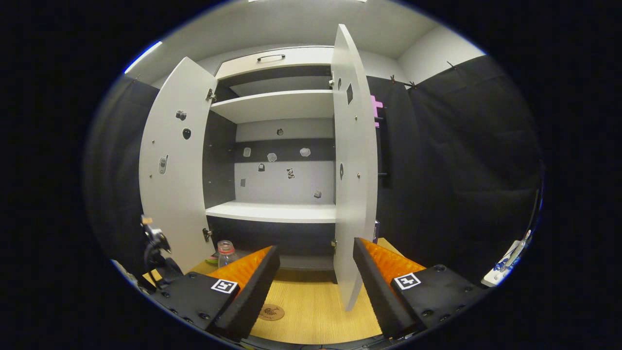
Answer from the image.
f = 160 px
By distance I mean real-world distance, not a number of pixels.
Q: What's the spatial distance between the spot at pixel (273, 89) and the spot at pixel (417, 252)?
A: Approximately 157.0 cm
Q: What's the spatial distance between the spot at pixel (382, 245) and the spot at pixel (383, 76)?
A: Approximately 160.6 cm
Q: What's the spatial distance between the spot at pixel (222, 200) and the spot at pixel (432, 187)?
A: Approximately 129.7 cm
